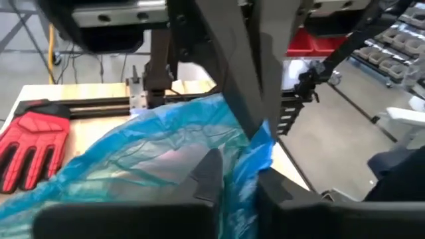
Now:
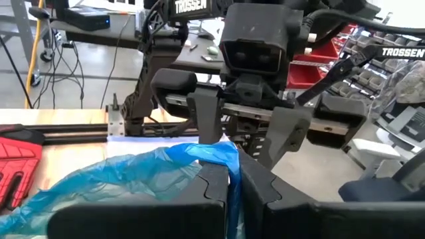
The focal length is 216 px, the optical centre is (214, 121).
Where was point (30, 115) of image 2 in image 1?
[55, 91]
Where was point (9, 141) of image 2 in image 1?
[38, 116]
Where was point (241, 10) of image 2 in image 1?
moved
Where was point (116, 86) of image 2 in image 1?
[134, 60]
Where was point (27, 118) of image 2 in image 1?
[53, 93]
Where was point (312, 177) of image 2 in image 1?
[336, 149]
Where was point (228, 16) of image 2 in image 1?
moved
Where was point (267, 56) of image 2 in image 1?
moved
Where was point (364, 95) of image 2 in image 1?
[398, 61]
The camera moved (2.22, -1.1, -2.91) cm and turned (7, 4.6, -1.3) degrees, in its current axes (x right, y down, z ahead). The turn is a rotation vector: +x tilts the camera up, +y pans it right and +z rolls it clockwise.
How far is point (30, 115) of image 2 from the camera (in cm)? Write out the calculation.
Same point in image 1: (55, 91)
Lens distortion: small
Without the rotation = (55, 91) rotated by (-7, -4.6, 1.3) degrees = (29, 113)
Parallax in y = 113 - 115 = -2 px, too small to triangulate
Estimated depth ~ 69.7 cm
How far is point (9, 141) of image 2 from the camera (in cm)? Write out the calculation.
Same point in image 1: (38, 116)
Lens distortion: small
Without the rotation = (38, 116) rotated by (-7, -4.6, 1.3) degrees = (6, 139)
Parallax in x = 6 - 9 = -3 px, too small to triangulate
Estimated depth ~ 52.2 cm
